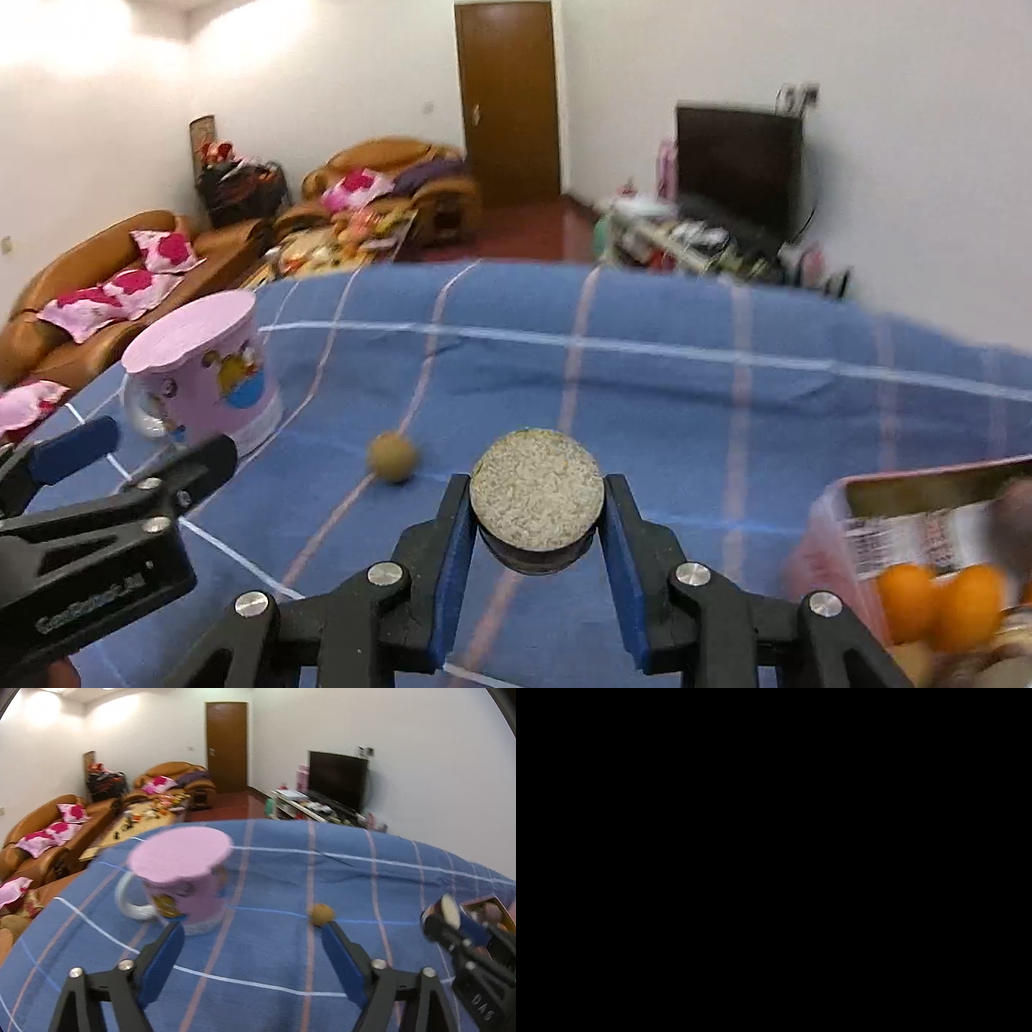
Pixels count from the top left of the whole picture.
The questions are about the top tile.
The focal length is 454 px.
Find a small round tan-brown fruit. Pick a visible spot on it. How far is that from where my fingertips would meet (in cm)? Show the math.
Where the fingertips would meet: pixel (537, 496), depth ~ 12.9 cm
Small round tan-brown fruit: pixel (391, 455), depth ~ 21.2 cm
Ahead = object depth - fingertip depth = 21.2 - 12.9 = 8.3 cm
Right of the fingertips ~ -7.1 cm
Down from the fingertips ~ 0.5 cm
Distance = sqrt(ahead**2 + right**2 + down**2) = sqrt(8.3**2 + (-7.1)**2 + 0.5**2) = 10.9 cm
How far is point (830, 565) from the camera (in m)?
0.123
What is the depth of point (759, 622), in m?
0.063
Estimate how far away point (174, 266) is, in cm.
207.2
